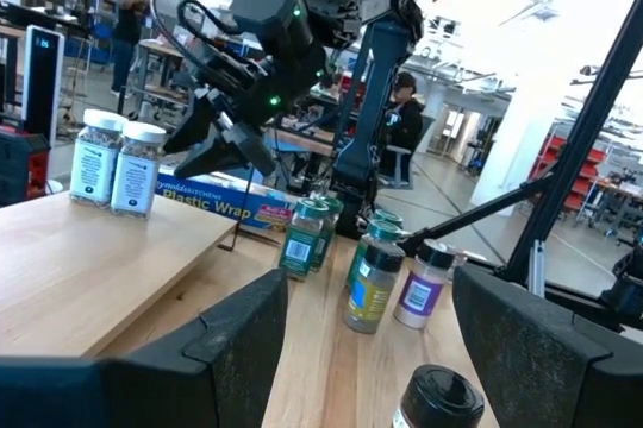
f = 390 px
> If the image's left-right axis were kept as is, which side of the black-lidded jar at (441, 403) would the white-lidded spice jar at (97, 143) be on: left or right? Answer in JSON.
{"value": "left"}
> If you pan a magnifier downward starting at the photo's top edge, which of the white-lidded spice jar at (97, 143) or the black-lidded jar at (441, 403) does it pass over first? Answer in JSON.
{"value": "the white-lidded spice jar"}
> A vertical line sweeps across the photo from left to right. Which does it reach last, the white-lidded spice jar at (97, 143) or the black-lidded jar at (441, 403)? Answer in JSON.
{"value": "the black-lidded jar"}
